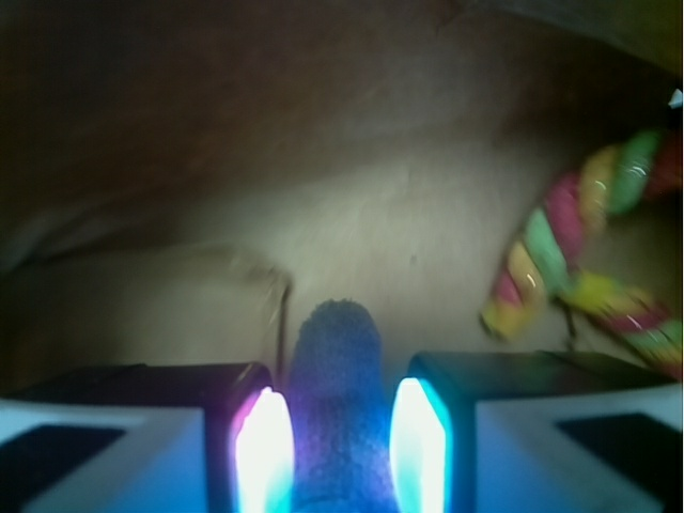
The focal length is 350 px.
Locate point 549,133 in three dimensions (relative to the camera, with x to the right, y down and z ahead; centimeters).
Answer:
(9.1, -5.2, 13.7)

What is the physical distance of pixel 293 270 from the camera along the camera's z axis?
0.466ft

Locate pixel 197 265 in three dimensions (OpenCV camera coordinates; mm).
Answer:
(-53, 2, 146)

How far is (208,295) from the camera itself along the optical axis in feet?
0.474

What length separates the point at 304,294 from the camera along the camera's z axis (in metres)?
0.141

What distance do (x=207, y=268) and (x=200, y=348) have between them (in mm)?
33

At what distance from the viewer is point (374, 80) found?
5.77 inches

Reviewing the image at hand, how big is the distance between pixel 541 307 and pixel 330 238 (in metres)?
0.085

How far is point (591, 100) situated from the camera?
137 mm

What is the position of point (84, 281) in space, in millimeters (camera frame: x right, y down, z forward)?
(-106, 9, 150)

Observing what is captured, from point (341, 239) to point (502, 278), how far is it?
0.064 m

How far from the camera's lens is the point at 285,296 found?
14.2cm

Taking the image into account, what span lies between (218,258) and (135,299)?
0.134ft

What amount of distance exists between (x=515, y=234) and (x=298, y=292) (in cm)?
8.8

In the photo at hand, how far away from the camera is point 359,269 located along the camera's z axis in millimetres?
140

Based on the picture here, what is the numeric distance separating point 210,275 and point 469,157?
0.378 feet

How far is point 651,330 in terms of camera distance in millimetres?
116

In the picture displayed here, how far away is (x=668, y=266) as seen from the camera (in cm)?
12.7
